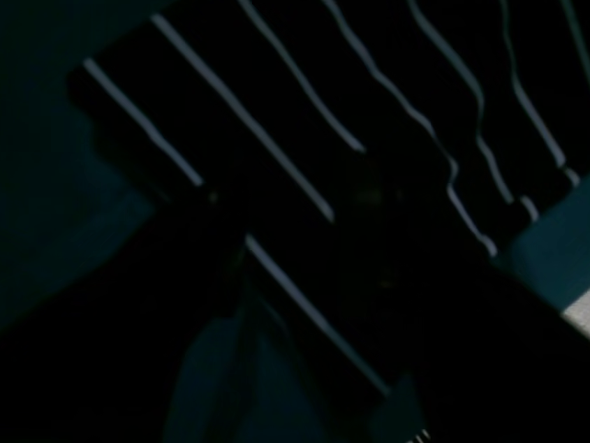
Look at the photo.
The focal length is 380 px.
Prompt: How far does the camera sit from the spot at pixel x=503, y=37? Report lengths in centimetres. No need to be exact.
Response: I'd say 17 centimetres.

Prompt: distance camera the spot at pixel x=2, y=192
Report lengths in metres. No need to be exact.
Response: 0.15 metres from the camera.

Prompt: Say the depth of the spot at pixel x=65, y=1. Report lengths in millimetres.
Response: About 153 millimetres.

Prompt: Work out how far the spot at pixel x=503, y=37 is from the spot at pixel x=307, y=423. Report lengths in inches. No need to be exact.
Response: Best guess: 8 inches.

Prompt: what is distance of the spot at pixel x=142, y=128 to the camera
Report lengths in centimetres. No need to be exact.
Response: Looks like 16 centimetres.

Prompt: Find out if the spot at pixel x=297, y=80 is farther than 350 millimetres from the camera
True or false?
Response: False.

